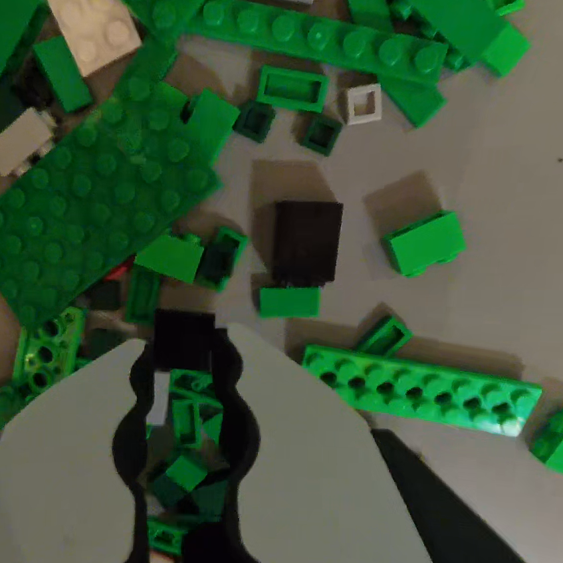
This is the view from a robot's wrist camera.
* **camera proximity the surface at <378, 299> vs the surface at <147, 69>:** The surface at <147, 69>
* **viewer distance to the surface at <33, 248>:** 134 mm
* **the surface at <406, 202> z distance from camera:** 150 mm
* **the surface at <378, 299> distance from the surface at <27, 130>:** 99 mm
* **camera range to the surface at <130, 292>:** 141 mm
